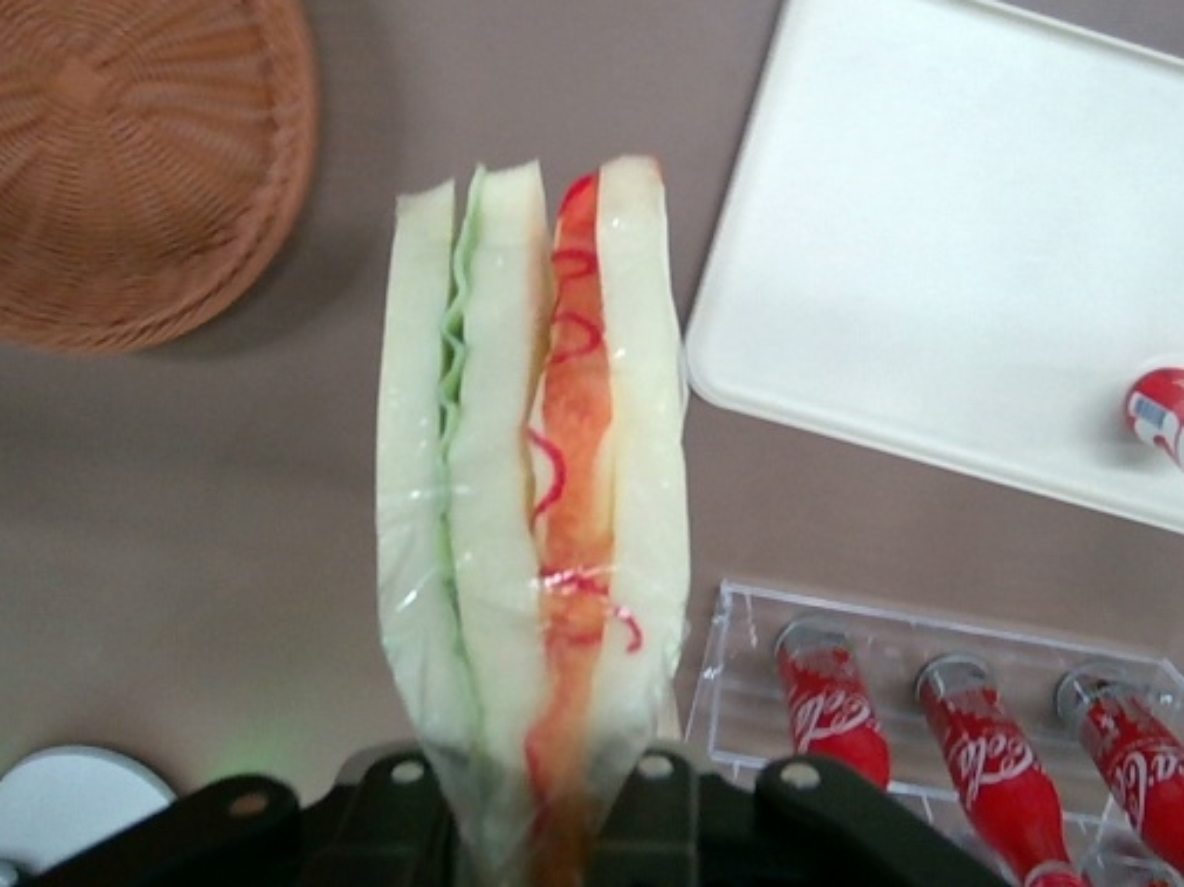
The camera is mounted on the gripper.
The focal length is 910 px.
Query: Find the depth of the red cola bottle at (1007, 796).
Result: 19.6 in
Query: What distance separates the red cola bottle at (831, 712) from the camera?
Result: 20.3 in
